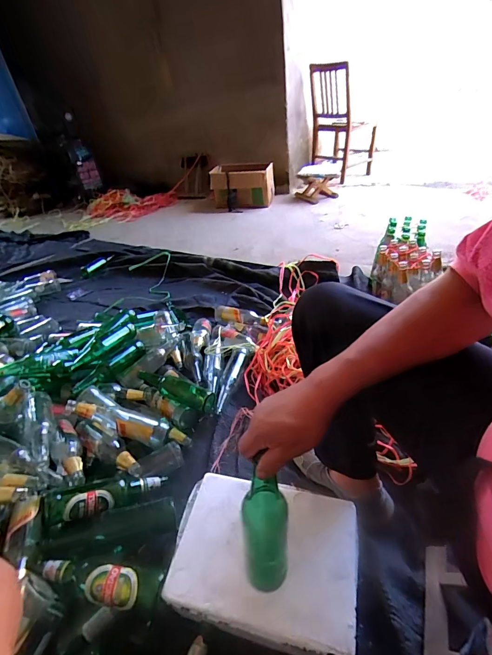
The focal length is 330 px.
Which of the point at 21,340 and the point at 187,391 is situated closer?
the point at 187,391

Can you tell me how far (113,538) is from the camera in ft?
2.223

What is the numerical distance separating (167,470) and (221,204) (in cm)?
219.8

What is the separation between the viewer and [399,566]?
24.82 inches

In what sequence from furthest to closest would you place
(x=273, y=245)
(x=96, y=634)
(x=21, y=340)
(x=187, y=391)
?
(x=273, y=245) > (x=21, y=340) > (x=187, y=391) > (x=96, y=634)

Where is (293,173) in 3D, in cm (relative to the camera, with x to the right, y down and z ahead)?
(35.1, -114.8, 244.8)

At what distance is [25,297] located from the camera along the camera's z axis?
5.290ft

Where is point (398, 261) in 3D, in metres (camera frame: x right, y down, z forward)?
(0.511, -0.222, 1.100)

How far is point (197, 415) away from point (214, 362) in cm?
19.7

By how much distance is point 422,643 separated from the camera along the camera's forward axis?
1.771 ft

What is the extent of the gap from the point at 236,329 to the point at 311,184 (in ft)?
5.374

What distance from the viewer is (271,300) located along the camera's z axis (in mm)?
1358

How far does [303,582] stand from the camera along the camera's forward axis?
545mm

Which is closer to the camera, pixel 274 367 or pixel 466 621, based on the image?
pixel 466 621

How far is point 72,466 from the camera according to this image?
764mm

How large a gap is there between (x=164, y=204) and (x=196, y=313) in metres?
1.607

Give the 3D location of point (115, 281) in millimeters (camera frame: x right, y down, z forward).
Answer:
(-674, -239, 1700)

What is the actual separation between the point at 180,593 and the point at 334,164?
2.661 meters

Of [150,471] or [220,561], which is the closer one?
[220,561]

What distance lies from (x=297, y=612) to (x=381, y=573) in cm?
20.4

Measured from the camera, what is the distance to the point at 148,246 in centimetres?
203.3

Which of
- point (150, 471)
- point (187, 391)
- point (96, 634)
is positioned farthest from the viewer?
point (187, 391)

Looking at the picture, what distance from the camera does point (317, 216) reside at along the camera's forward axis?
6.968 feet
